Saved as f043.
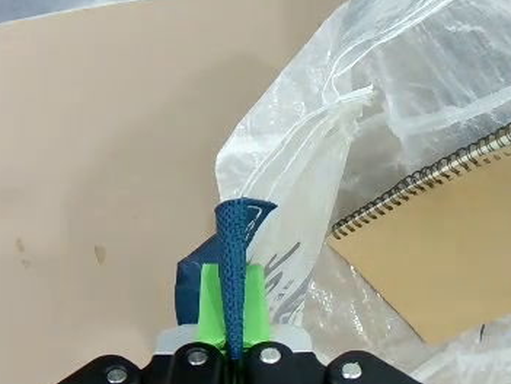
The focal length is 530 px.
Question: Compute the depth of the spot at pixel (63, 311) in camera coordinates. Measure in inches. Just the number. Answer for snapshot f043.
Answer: 14.1

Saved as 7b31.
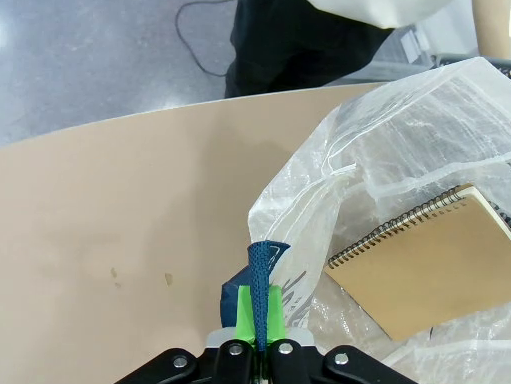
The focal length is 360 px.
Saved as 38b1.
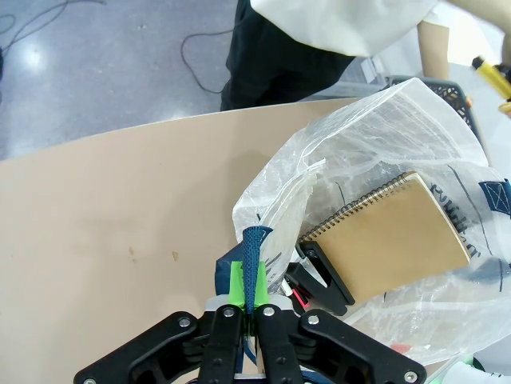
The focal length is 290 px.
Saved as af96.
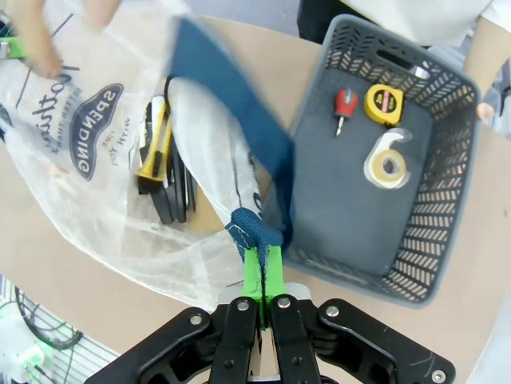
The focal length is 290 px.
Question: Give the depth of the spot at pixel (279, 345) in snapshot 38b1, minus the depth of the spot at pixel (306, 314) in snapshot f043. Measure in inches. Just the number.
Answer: -12.6

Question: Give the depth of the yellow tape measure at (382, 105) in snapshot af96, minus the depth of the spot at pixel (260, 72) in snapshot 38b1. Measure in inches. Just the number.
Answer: -9.2

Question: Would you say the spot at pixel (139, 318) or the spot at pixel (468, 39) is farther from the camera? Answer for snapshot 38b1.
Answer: spot at pixel (468, 39)

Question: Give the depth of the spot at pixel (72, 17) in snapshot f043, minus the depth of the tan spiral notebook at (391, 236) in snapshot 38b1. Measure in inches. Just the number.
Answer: 3.5

